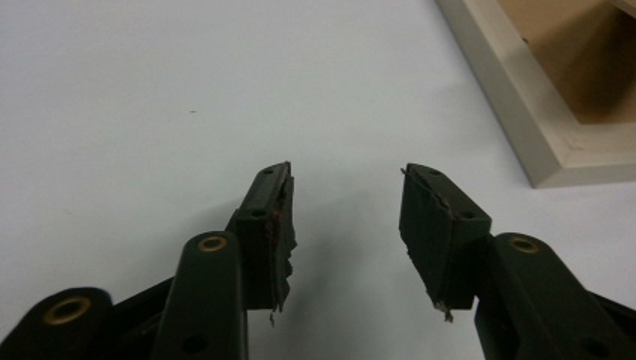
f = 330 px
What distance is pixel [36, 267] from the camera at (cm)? ~11.7 centimetres.
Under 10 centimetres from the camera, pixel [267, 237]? Yes.
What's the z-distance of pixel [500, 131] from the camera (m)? ~0.171 metres.
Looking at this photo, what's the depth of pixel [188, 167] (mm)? ~144 millimetres.
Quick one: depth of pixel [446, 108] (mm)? ~177 millimetres.
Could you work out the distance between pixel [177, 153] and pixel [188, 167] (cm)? ~0.9 centimetres.
